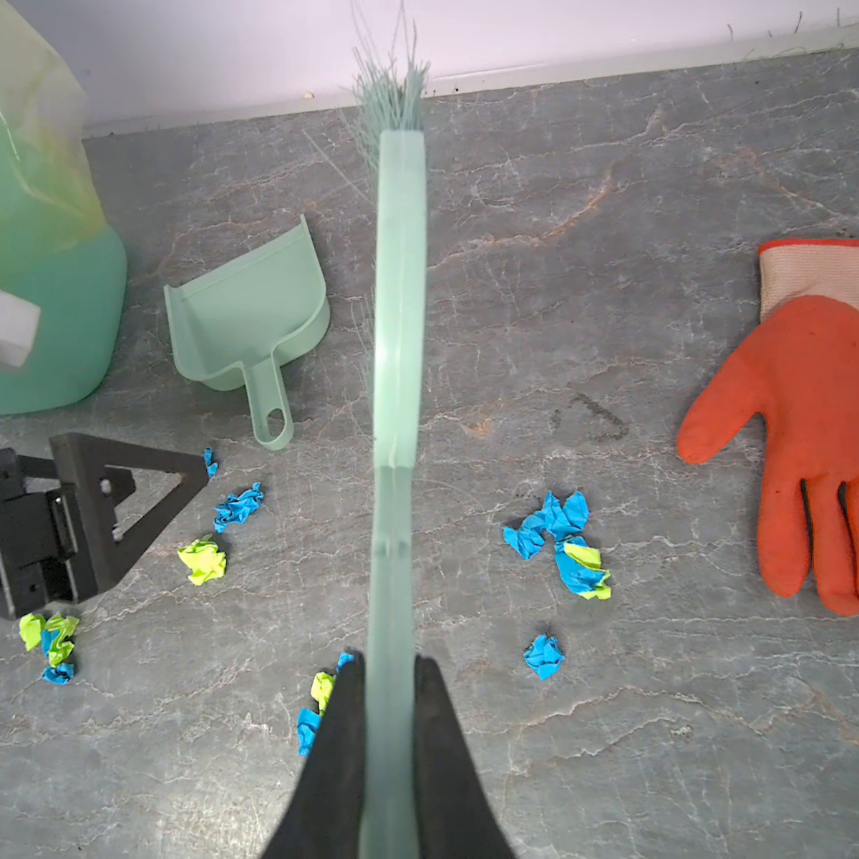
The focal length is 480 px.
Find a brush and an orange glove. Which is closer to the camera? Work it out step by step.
Brush: pixel (396, 335), depth ≈ 9.4 cm
Orange glove: pixel (835, 432), depth ≈ 27.9 cm
Comparison: 9.4 < 27.9
Closer to the camera: brush
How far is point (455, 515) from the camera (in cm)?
33.8
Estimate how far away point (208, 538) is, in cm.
37.5
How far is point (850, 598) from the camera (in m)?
0.263
